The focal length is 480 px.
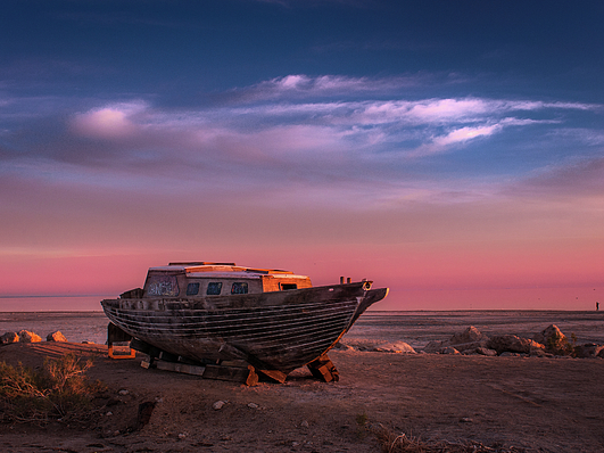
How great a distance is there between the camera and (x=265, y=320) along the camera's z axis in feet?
36.7

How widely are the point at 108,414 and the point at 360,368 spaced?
781 centimetres

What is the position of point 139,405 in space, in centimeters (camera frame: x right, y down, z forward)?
(-341, 376, 997)

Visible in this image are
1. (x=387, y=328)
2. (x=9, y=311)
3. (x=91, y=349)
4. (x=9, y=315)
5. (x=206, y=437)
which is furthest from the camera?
(x=9, y=311)

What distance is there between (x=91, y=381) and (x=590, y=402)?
11330mm

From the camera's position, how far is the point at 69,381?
10531mm

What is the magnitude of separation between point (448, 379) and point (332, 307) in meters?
4.42

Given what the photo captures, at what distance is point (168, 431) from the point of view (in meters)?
8.97

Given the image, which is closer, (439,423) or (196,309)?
(439,423)

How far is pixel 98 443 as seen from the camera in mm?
8570

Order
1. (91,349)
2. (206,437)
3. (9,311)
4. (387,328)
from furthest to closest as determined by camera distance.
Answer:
(9,311) > (387,328) > (91,349) > (206,437)

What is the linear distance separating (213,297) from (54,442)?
4.40 m

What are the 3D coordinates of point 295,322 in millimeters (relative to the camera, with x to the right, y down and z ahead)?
(-163, 2244, 11177)

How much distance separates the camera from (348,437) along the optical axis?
8358 millimetres

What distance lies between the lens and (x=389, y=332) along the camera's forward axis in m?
34.6

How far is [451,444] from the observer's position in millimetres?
7777

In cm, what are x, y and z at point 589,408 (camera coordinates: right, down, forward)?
(588, 372, 1000)

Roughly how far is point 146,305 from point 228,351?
10.1 ft

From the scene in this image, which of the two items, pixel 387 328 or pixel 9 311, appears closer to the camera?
pixel 387 328

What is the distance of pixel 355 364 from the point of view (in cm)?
1579

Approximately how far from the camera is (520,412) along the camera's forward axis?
383 inches

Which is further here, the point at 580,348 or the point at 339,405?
the point at 580,348

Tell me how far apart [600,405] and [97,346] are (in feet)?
53.4
